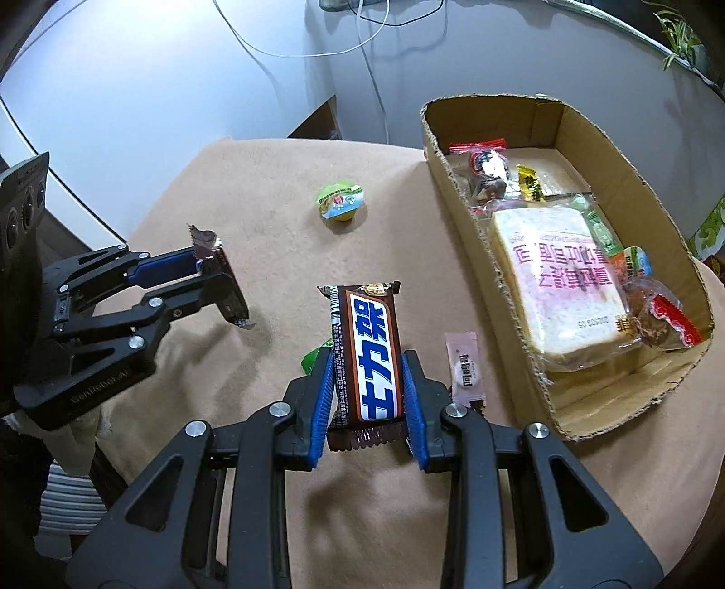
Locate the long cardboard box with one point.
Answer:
[471,236]

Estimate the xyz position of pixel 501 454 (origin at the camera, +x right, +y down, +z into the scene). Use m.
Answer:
(0.039, 0.048, 0.062)

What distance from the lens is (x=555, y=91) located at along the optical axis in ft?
1.181

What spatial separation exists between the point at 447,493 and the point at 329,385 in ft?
0.353

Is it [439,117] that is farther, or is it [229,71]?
[229,71]

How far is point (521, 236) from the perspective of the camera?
142mm

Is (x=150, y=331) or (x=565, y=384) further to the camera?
(x=565, y=384)

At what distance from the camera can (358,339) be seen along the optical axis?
0.111 metres

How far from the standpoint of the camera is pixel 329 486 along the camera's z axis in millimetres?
138

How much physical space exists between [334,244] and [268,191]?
0.112 metres

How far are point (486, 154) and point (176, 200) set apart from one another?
38.0cm

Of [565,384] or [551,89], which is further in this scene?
[551,89]

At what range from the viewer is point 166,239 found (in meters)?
0.275

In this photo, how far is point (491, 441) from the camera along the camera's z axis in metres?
0.061

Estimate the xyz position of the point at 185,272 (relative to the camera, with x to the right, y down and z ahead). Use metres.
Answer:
(-0.116, -0.009, 0.155)

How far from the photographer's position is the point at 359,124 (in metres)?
0.700

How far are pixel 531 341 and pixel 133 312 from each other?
194 mm

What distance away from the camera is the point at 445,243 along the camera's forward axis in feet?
0.663
